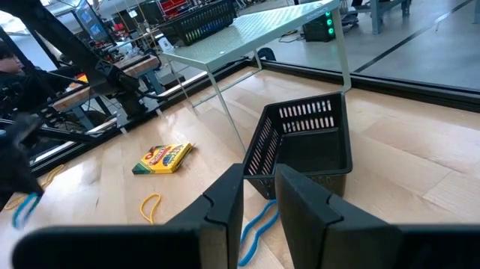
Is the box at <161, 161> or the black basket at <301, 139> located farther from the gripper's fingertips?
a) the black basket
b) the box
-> b)
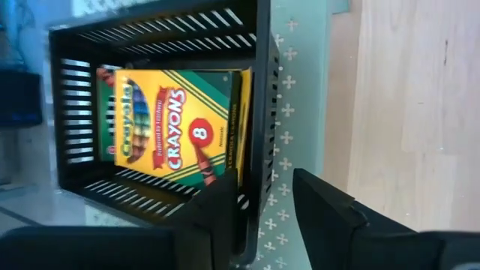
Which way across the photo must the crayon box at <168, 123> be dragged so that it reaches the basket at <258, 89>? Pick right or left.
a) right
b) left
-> a)
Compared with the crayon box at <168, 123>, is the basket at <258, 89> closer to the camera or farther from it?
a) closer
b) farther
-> a)
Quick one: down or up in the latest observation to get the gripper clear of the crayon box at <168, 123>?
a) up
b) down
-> b)
